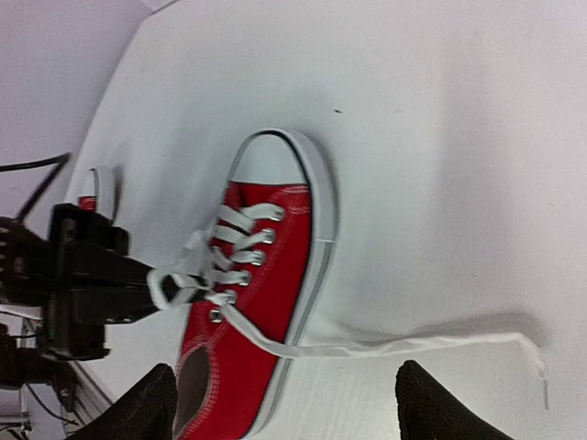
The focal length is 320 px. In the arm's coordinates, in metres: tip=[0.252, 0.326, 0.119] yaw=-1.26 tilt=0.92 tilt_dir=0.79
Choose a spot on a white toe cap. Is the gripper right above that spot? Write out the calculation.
White toe cap: at (268, 160)
Going straight down, the gripper lands at: (383, 346)
Gap right in the image ≈ -0.059 m
Gap up in the image ≈ 0.129 m
Image right, in the arm's axes = (cos(yaw), sin(yaw)) = (cos(-1.26), sin(-1.26)) = (0.306, -0.952)
Image up, in the arm's axes = (-sin(yaw), cos(yaw)) = (0.952, 0.306)
Move = gap right · image right + gap up · image up = -0.059 · (0.306, -0.952) + 0.129 · (0.952, 0.306) = (0.105, 0.096) m
New position = tip + move = (0.252, 0.326) + (0.105, 0.096) = (0.357, 0.422) m
Length of the move = √(0.105² + 0.096²) = 0.142 m
Lined up (within 0.02 m)? 0.142 ≥ 0.02, so no
